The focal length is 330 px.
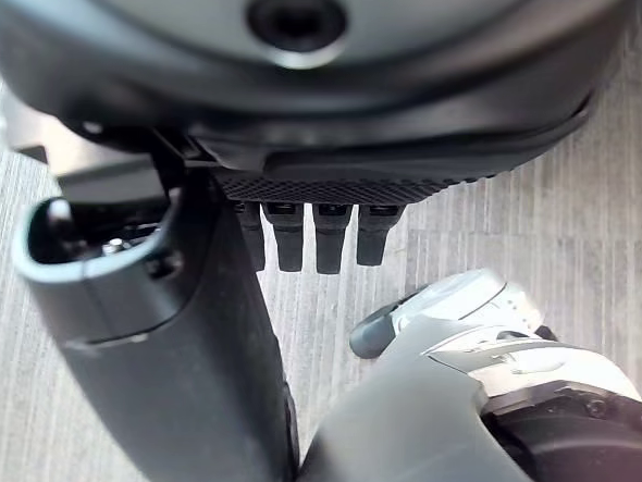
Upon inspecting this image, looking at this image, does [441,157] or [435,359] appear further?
[435,359]

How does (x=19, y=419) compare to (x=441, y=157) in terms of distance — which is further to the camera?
(x=19, y=419)

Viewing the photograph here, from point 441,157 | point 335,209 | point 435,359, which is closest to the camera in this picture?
point 441,157

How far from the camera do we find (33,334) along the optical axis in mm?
694

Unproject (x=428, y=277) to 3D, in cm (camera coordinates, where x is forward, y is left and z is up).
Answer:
(62.6, -20.2, -7.0)

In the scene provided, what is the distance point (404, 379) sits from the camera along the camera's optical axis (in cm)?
13.4

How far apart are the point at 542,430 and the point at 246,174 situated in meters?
0.18

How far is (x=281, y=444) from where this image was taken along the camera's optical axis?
77 millimetres

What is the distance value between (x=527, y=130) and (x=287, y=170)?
0.142ft

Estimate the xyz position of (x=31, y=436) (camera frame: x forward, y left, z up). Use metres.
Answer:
(0.671, 0.627, -0.424)

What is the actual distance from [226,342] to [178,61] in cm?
4.8

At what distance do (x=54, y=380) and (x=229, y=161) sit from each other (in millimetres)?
882

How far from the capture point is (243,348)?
2.61 inches

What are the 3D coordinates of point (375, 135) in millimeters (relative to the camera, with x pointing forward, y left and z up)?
(57, -9, 18)

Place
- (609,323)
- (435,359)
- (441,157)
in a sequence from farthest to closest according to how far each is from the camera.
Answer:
1. (609,323)
2. (435,359)
3. (441,157)

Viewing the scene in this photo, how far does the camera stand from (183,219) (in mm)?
57

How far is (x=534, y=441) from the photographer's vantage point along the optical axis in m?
0.15

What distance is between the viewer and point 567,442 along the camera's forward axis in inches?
5.99

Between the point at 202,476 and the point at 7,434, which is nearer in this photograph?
the point at 202,476

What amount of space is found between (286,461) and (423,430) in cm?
4.0

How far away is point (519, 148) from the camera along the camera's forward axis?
63 millimetres

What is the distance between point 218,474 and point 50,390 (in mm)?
872

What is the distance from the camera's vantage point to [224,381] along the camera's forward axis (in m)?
0.06
